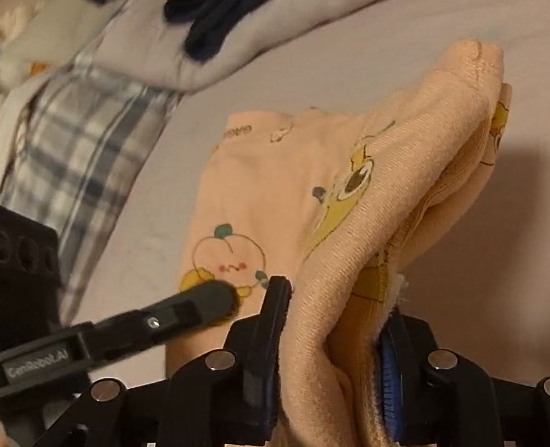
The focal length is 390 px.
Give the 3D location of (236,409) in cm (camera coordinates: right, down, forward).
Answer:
(-0.9, 3.8, 7.3)

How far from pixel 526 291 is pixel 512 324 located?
1.6 cm

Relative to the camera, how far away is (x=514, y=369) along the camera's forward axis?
136 mm

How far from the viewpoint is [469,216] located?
0.619ft

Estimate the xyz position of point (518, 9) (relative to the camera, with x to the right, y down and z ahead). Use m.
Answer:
(0.186, -0.166, 0.223)

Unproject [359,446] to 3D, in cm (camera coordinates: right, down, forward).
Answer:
(2.0, 5.8, 8.7)

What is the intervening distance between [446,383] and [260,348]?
0.042m

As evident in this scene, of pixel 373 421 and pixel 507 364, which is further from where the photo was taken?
pixel 507 364

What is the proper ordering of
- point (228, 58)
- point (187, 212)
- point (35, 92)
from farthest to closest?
1. point (35, 92)
2. point (228, 58)
3. point (187, 212)

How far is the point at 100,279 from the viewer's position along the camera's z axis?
60.5 cm

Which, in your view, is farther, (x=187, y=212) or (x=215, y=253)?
(x=187, y=212)

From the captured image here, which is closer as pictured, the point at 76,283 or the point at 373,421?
the point at 373,421

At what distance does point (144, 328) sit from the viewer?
0.547ft

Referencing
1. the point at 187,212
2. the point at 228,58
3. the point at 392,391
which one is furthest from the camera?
the point at 228,58

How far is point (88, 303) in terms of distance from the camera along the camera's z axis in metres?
0.603

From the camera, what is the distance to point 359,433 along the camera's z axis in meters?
0.086

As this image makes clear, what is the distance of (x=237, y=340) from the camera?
93 mm

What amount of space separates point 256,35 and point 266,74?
0.272 ft

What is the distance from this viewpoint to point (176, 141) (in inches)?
25.25

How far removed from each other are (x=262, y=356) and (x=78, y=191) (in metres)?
0.679

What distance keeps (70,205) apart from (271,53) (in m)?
0.446

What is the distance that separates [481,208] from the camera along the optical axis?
0.185 metres
